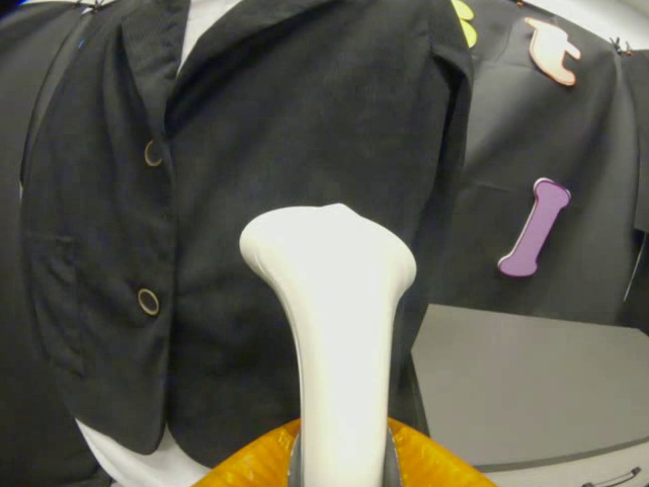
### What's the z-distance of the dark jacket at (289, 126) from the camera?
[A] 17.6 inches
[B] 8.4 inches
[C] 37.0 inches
B

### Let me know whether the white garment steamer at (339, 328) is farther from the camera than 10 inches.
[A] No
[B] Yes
A

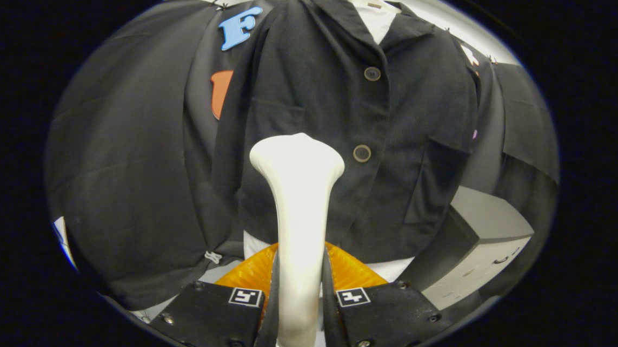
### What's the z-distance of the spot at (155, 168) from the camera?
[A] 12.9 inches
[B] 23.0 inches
B

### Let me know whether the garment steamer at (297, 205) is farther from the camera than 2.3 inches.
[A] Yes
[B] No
A

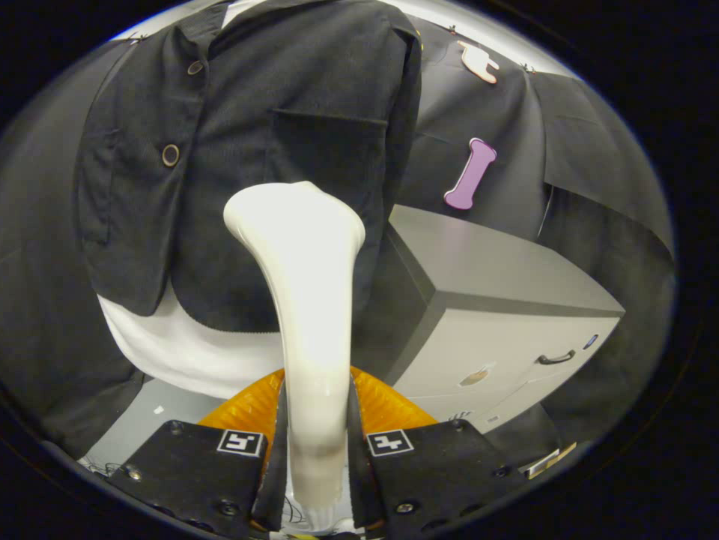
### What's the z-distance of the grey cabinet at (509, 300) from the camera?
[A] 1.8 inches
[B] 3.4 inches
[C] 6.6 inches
C

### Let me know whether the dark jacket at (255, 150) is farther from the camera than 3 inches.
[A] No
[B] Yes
B

